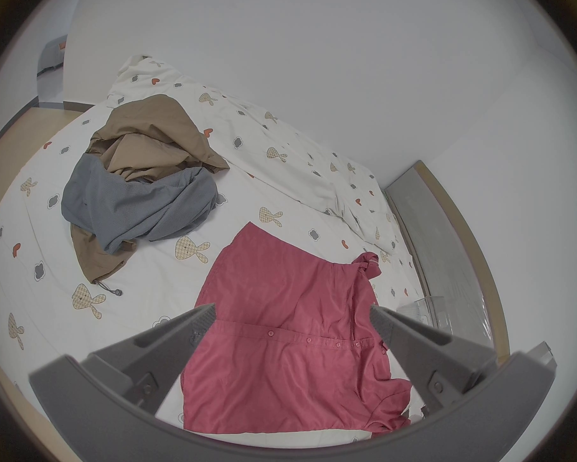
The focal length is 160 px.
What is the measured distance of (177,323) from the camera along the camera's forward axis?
0.06 meters

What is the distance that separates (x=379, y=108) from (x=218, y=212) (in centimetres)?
105.9

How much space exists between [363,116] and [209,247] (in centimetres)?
107.1

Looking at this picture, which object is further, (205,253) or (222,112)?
(222,112)

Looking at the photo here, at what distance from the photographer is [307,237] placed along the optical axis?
0.55 metres

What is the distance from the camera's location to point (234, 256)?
0.38m

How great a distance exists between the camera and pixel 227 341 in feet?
0.92

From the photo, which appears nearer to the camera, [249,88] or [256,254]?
[256,254]

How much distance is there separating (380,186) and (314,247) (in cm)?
115.2

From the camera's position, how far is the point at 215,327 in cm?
28.0

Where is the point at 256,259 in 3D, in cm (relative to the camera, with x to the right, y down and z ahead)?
(-8.0, 7.0, 40.4)

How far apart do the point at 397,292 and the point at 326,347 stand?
51.1 centimetres

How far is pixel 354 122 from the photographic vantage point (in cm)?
84.6

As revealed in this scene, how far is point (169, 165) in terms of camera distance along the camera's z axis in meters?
0.29

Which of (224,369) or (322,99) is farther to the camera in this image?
(322,99)

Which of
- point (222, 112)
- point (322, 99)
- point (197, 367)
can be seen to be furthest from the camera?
point (322, 99)

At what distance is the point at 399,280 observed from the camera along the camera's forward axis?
71.7cm

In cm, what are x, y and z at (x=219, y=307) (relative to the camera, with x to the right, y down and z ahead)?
(-14.0, 15.5, 30.2)

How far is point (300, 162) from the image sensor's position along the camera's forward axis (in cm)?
62.9

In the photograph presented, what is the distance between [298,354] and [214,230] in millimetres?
365

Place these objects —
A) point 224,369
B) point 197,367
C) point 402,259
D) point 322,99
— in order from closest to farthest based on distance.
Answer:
point 197,367 → point 224,369 → point 322,99 → point 402,259

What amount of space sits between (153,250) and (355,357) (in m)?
0.58

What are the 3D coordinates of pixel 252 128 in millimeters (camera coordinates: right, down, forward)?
(-151, -425, 601)
